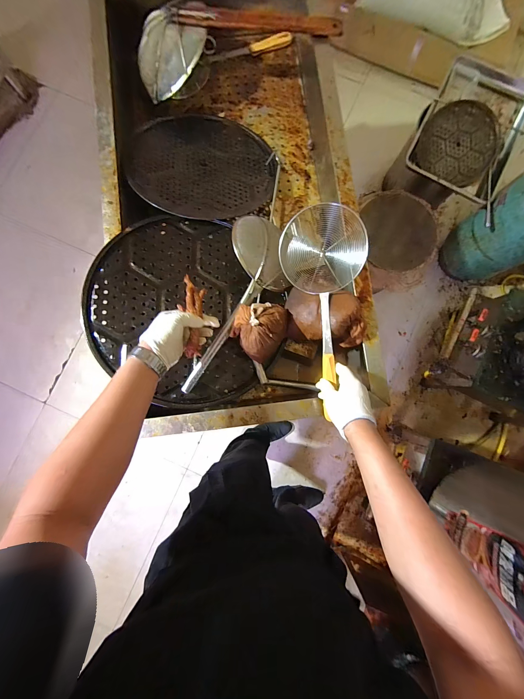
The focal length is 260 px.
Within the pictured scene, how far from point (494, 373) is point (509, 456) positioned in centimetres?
69.9

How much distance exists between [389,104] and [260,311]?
6.217 feet

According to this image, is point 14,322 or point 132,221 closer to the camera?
point 132,221

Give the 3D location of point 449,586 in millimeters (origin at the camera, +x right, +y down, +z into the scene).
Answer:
(200, 253, 281)

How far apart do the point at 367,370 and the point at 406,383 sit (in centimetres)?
93.2

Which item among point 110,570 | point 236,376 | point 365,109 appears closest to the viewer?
point 236,376

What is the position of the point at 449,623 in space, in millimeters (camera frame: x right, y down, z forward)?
(193, 282, 270)

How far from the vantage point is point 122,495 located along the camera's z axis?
50.25 inches

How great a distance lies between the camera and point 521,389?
1.03m

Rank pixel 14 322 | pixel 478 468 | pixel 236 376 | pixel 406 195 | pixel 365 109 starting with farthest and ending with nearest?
pixel 365 109
pixel 14 322
pixel 406 195
pixel 478 468
pixel 236 376

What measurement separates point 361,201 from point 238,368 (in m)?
0.97

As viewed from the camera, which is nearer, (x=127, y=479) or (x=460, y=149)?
(x=460, y=149)

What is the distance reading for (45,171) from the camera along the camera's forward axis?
1.57m

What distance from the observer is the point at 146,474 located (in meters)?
1.33

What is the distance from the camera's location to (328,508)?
1.29 m

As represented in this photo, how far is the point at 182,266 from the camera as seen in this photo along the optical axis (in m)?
0.63

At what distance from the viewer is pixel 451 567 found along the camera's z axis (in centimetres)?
29.1

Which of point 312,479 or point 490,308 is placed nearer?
point 490,308

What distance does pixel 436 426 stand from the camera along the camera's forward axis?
1.35 metres

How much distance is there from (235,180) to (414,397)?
1266 mm

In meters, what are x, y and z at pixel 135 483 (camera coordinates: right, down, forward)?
(-0.631, 0.665, 1.309)

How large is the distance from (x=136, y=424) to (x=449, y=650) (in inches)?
17.26

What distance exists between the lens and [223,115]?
790mm
